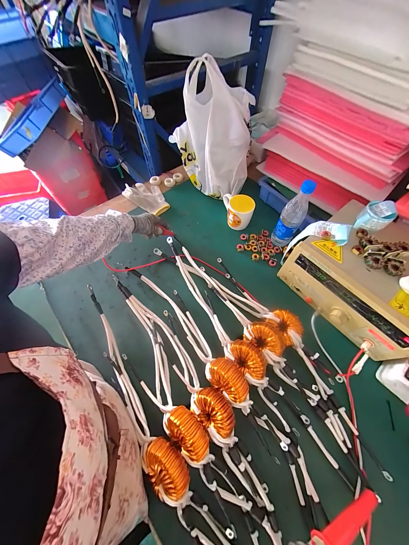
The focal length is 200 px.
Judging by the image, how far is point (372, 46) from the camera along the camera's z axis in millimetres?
458

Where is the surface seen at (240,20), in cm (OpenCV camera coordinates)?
(12.9, -92.4, 73.1)

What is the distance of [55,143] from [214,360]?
4.630 ft

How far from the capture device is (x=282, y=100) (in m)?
0.66

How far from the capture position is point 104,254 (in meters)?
0.49

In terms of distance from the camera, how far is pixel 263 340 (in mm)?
483

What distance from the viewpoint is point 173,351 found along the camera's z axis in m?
0.53

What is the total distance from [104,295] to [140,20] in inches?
31.01

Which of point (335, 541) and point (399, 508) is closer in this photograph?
point (335, 541)

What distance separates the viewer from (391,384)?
1.581 feet

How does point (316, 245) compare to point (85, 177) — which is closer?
point (316, 245)

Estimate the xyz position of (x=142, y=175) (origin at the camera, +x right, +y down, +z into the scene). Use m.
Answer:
(-0.358, -0.556, 1.145)

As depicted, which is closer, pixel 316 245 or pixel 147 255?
pixel 316 245

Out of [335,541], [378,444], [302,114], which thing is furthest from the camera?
[302,114]

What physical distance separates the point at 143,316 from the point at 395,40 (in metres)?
0.85

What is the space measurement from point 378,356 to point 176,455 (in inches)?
19.99

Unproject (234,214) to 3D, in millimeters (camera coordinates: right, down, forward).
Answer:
(97, -190, 660)

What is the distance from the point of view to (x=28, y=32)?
1.01 m

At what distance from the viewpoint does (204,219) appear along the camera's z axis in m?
0.74

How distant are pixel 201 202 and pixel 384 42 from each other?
57.1cm

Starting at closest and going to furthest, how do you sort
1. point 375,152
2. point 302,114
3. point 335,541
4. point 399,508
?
point 335,541
point 399,508
point 375,152
point 302,114

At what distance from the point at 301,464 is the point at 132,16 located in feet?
3.75

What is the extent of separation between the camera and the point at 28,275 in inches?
12.23
